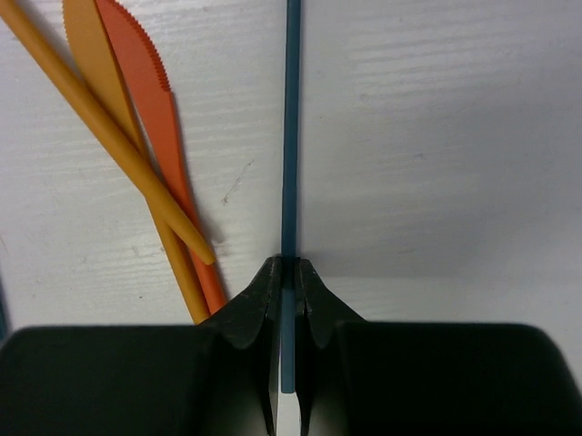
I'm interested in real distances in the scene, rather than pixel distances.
<question>distance the point at column 22, row 122 and the point at column 223, row 238
A rough figure will do.</question>
<answer>From the point at column 22, row 122 to the point at column 223, row 238 it is 9 cm.</answer>
<question>What is the depth value of the point at column 72, row 226? A rough figure will do.</question>
<answer>By my estimate, the point at column 72, row 226 is 15 cm from the camera.</answer>
<question>Of the point at column 263, row 40 and the point at column 19, row 174, which one is farther from the camera?</question>
<answer>Of the point at column 19, row 174 and the point at column 263, row 40, the camera is farther from the point at column 19, row 174.</answer>
<question>depth from camera for the point at column 129, row 271
A rough figure will do.</question>
<answer>The camera is separated from the point at column 129, row 271 by 16 cm.</answer>
<question>Can you tell how far the point at column 223, row 238 is from the camera? A rough figure will do.</question>
<answer>The depth of the point at column 223, row 238 is 15 cm.</answer>
<question>Judging from the image, how far is the point at column 129, row 271 from the point at column 263, row 40? A rough figure will do.</question>
<answer>Between the point at column 129, row 271 and the point at column 263, row 40, the distance is 11 cm.</answer>
<question>Give an estimate of the distance between the point at column 38, row 160 and the point at column 72, row 226. A rough figure will do.</question>
<answer>A string stretched from the point at column 38, row 160 to the point at column 72, row 226 would measure 3 cm.</answer>
<question>In this image, is the point at column 38, row 160 over 30 cm away from the camera? Write 1 for yes and 0 for no.</question>
<answer>0</answer>
